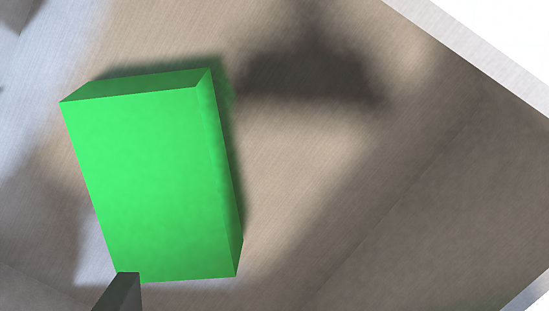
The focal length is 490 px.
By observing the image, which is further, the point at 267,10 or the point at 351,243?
the point at 351,243

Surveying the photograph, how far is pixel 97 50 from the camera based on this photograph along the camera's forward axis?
17.3 cm

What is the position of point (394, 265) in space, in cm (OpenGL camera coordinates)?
(4.1, -3.8, -16.7)

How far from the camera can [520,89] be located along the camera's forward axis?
92 millimetres

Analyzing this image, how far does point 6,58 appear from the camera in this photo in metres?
0.17

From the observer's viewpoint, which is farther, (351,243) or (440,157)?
(351,243)

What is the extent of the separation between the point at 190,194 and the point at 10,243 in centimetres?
10.1

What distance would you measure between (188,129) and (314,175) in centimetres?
5.5

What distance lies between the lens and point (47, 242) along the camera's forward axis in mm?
211

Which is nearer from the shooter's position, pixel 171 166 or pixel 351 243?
pixel 171 166

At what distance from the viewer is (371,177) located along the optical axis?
7.35 inches

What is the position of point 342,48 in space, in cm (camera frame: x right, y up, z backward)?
(2.3, 3.7, -16.7)

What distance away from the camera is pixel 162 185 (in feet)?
0.55

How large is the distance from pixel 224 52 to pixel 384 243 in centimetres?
9.1

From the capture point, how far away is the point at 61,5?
167 mm

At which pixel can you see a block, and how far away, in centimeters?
(158,173), 16.6 centimeters

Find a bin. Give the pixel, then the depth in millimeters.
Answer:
(312, 150), 184 millimeters

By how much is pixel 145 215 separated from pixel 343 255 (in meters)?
0.08

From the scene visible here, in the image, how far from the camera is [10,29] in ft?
0.53
